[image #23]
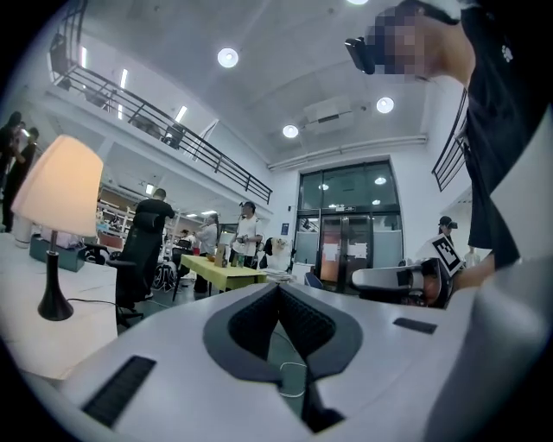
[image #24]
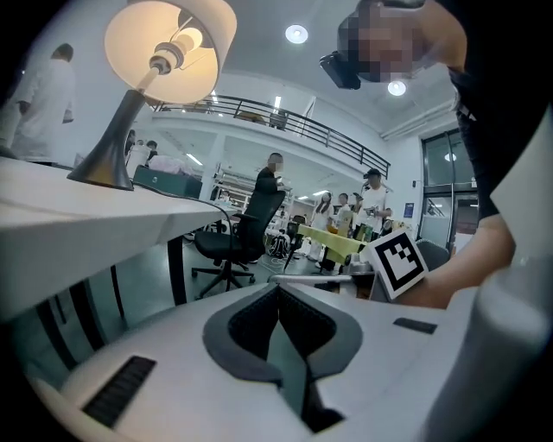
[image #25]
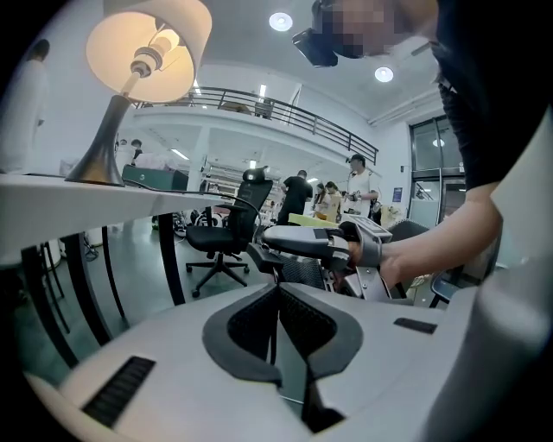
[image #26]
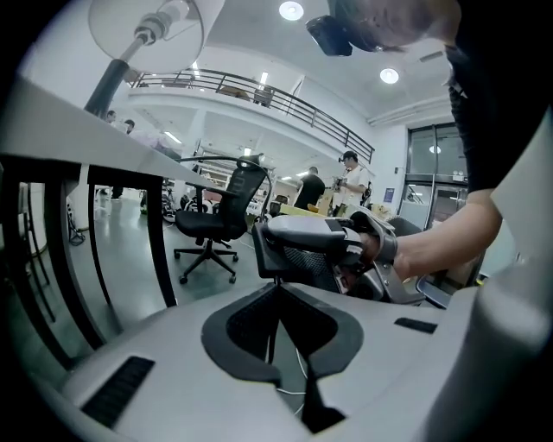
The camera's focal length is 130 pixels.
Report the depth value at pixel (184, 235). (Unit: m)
The depth is 1.53 m.
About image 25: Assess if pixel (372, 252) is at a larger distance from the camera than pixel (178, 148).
no
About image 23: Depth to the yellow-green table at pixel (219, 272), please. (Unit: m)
1.14 m.
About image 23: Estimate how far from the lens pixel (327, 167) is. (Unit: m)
The camera is 4.64 m from pixel (327, 167).
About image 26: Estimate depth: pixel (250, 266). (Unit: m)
It's roughly 1.33 m from the lens.
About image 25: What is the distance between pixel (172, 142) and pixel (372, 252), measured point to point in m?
The distance is about 5.77 m.
